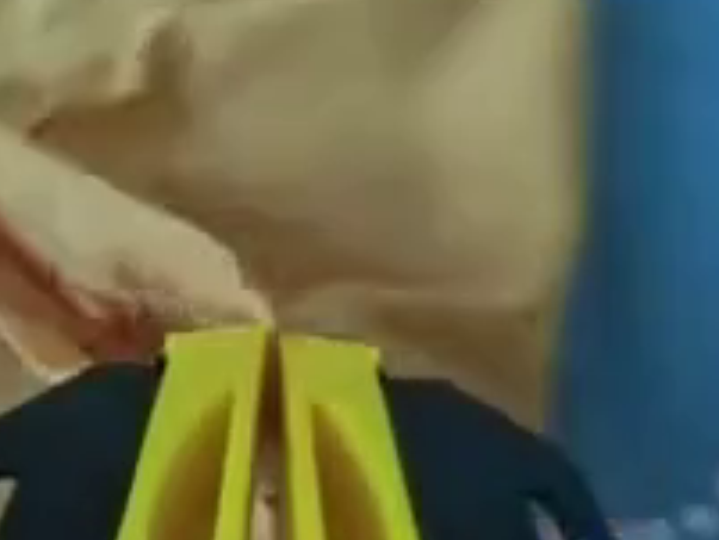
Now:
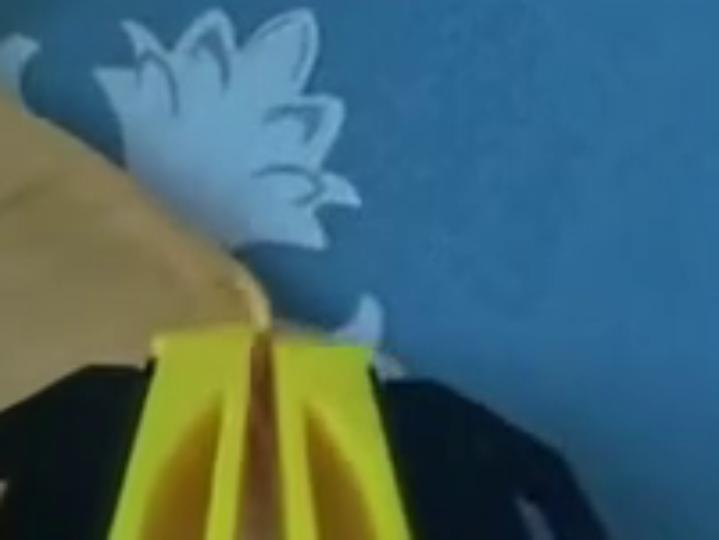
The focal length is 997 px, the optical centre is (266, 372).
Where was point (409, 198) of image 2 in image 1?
out of view
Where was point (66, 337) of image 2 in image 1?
out of view
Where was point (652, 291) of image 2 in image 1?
out of view
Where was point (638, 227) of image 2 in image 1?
out of view
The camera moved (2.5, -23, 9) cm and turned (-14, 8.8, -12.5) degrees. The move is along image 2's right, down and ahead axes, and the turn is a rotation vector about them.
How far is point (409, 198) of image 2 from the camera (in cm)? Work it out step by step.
Match in image 1: out of view, so can't triangulate
Depth by eye: about 17.6 cm
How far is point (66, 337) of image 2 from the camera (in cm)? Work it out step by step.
Match in image 1: out of view, so can't triangulate
Depth by eye: about 16.6 cm
